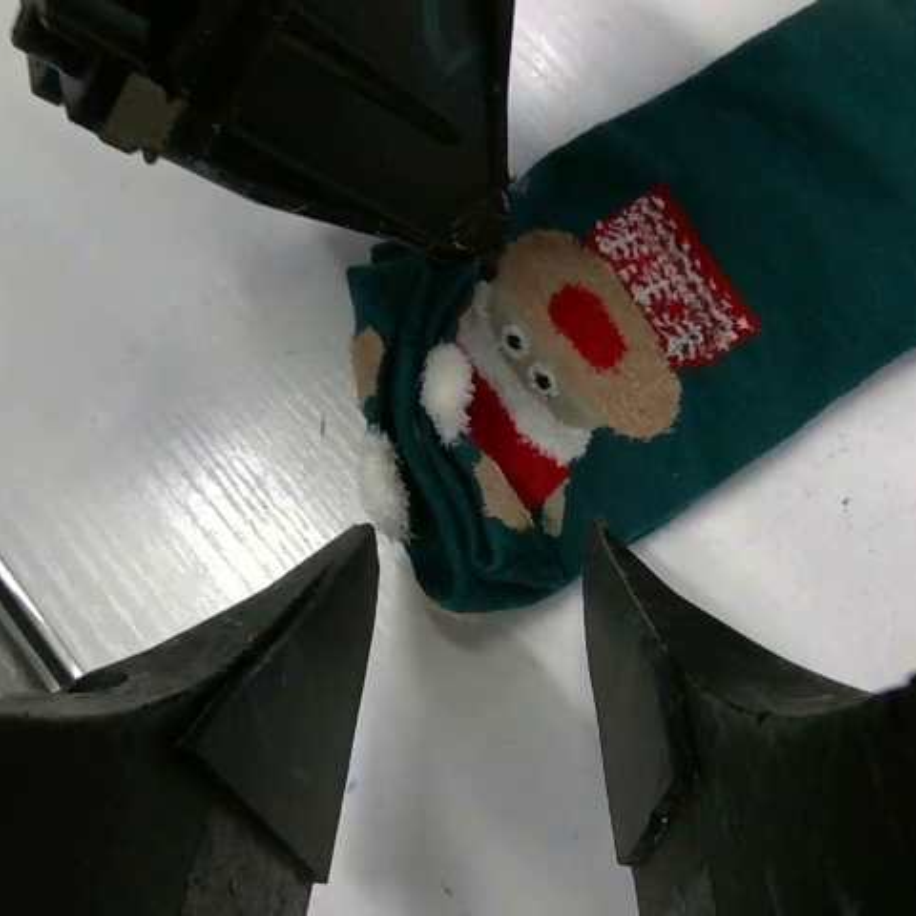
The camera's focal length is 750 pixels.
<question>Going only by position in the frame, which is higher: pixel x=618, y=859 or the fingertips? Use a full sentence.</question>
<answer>The fingertips are higher in the frame.</answer>
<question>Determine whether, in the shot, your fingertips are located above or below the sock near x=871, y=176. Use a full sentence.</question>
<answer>The fingertips appear below the sock near x=871, y=176 in the shot.</answer>
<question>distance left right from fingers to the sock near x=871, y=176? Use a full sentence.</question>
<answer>The lateral offset of the sock from the gripper fingertips is 8.8 centimetres right.</answer>
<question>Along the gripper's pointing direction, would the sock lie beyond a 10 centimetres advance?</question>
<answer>no</answer>
